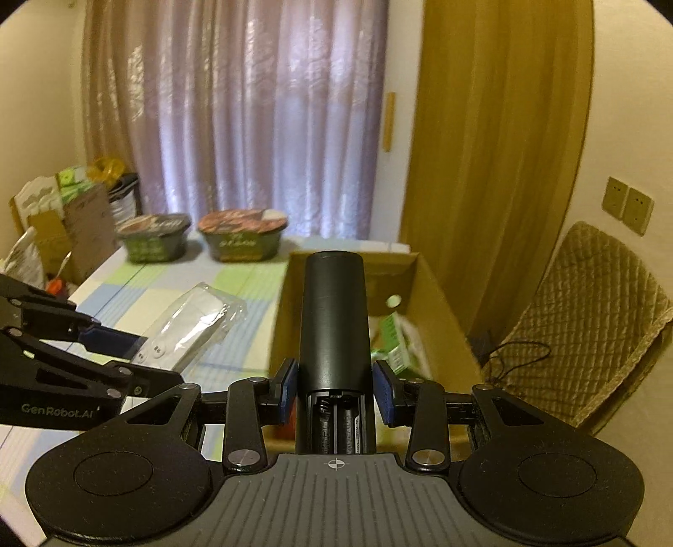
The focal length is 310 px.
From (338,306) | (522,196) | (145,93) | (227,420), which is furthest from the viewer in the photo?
(145,93)

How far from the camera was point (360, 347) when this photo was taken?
0.149m

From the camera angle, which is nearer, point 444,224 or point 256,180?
point 444,224

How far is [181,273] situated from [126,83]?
1.535m

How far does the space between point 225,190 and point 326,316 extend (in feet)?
5.355

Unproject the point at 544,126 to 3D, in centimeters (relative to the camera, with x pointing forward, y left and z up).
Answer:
(59.6, -54.3, 43.0)

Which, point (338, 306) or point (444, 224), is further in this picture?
point (444, 224)

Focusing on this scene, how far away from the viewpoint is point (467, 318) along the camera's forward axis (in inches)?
37.45

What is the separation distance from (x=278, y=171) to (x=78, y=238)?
1063 millimetres

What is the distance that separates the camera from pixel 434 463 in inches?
2.22

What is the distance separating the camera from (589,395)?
0.480 metres

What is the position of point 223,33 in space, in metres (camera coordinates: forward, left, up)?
(1.080, 0.541, 1.269)

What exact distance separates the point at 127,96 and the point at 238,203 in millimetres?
994

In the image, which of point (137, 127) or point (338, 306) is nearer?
point (338, 306)

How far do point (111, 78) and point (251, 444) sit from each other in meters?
2.147

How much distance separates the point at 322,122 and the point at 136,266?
113.1 cm

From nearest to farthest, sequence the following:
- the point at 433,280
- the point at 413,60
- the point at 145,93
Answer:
1. the point at 433,280
2. the point at 413,60
3. the point at 145,93

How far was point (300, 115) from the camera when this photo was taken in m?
1.373

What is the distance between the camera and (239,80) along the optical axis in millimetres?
1261

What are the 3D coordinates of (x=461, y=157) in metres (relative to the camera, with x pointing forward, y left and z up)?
(0.677, -0.310, 0.328)

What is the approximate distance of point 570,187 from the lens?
2.215 feet

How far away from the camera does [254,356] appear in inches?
18.66

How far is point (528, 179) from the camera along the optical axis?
0.685 meters
